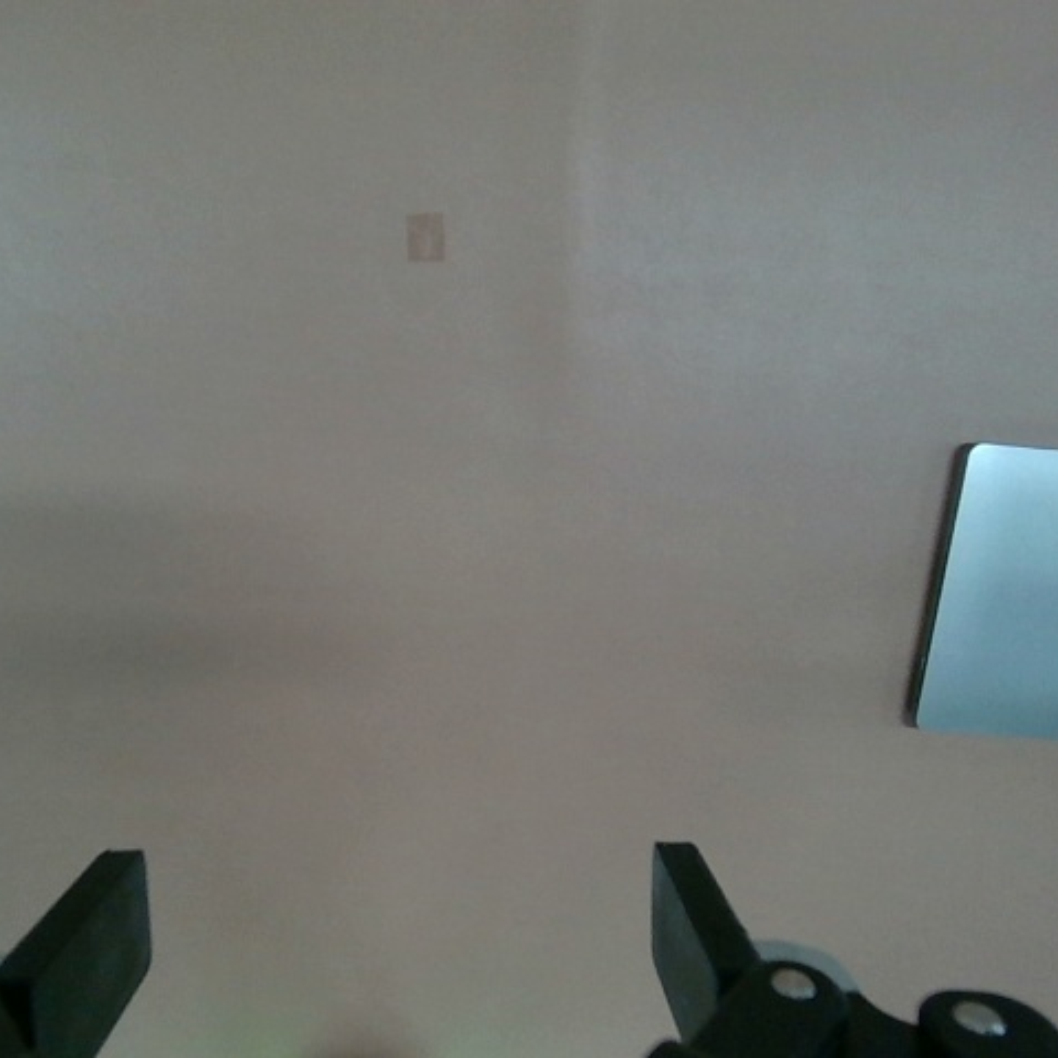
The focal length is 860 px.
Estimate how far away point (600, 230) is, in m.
0.55
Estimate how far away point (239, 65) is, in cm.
52.5
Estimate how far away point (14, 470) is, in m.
0.57
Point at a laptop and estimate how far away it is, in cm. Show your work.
Pixel: (1041, 616)
Edges: (1032, 735), (1051, 451)
Size in the image = √((1051 − 1032)² + (735 − 451)²) = 285 px
Real size ≈ 21.0 cm
Depth = focal length × real size ÷ size in the image = 860 × 21.0 ÷ 285 = 63.4 cm
